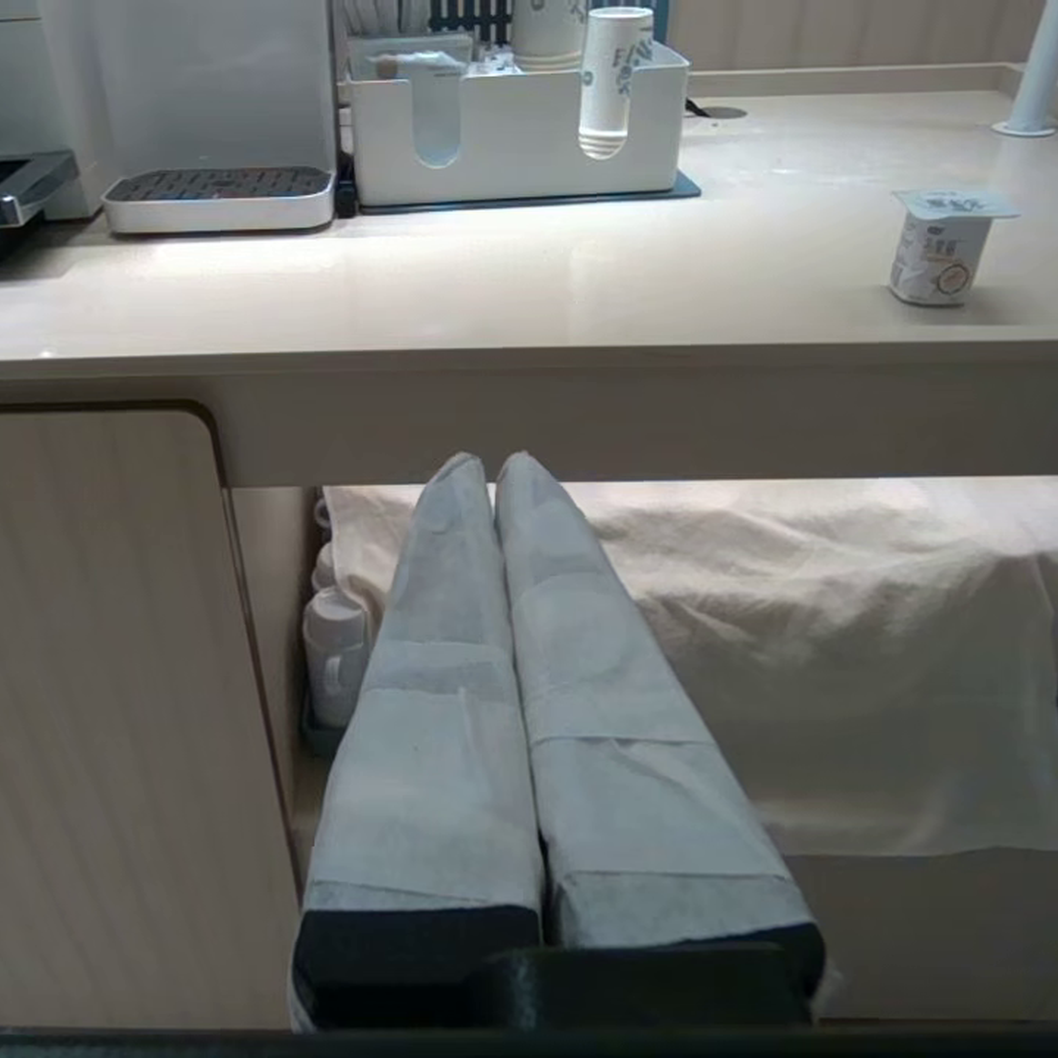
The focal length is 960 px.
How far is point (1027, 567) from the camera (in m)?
0.842
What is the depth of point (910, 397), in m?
0.605
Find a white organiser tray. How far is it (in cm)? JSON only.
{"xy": [522, 159], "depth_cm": 80.2}
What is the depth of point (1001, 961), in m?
1.014
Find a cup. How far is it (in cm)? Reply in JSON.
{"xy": [607, 49], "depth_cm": 76.8}
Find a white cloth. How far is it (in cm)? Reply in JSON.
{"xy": [869, 607], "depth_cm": 86.5}
